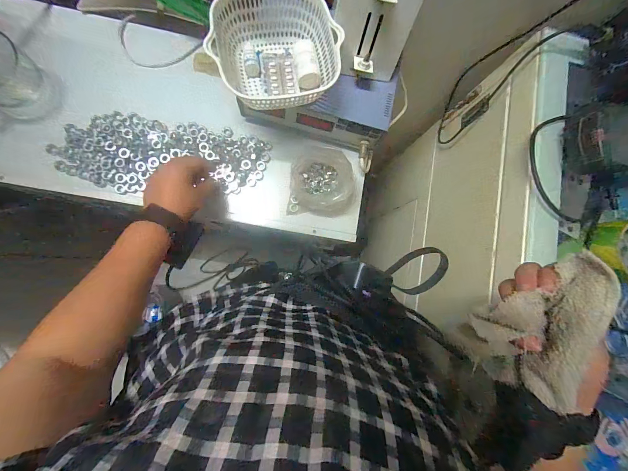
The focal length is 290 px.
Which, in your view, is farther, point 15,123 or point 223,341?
point 15,123

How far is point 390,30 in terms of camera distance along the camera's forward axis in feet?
1.367

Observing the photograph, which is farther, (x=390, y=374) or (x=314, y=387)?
(x=390, y=374)

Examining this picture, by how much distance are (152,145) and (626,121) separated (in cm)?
75.3

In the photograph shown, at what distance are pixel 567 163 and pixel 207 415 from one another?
0.652m

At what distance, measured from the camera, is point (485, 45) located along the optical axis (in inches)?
26.98

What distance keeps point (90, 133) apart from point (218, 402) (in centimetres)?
55.0

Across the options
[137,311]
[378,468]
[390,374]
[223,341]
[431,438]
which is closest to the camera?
[378,468]

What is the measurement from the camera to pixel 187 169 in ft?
1.365

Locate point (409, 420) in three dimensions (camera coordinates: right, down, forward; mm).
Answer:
(64, 124, 192)

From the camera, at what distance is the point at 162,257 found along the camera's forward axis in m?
0.378

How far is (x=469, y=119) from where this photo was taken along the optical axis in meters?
0.614

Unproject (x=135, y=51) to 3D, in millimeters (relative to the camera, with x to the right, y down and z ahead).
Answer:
(-338, -349, 546)

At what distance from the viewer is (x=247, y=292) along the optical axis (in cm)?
38.3

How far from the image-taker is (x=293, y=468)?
138mm

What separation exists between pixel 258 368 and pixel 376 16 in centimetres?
46.6

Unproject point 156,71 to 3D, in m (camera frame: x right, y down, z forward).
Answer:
(-0.306, -0.319, 0.559)

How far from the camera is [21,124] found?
483 millimetres

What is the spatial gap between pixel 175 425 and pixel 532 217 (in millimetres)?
487

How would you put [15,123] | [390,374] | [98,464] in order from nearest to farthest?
[98,464], [390,374], [15,123]

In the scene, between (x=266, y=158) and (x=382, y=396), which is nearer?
(x=382, y=396)

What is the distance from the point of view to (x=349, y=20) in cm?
40.4

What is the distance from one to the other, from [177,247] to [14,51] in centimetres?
42.8
